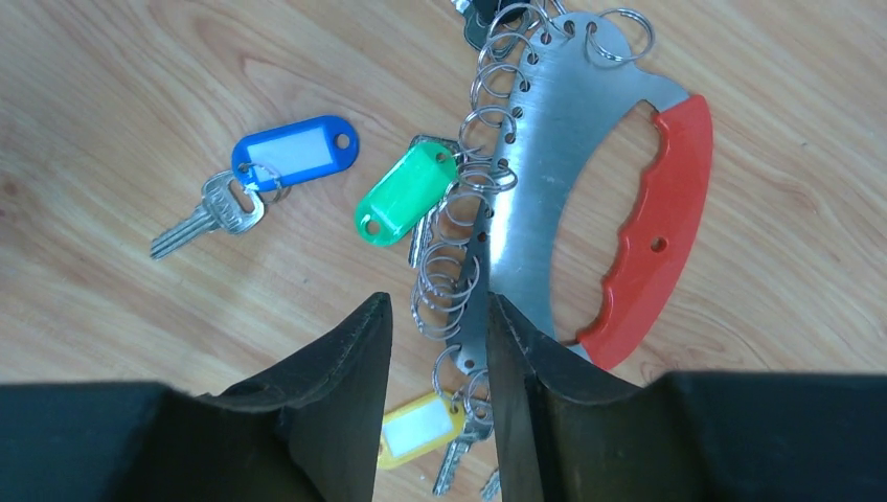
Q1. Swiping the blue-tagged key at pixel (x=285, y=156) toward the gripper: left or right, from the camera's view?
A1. right

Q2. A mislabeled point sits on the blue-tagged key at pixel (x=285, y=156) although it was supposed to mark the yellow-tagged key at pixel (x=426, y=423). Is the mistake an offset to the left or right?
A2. left

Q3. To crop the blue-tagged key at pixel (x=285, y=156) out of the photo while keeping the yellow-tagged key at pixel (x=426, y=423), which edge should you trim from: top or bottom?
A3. top

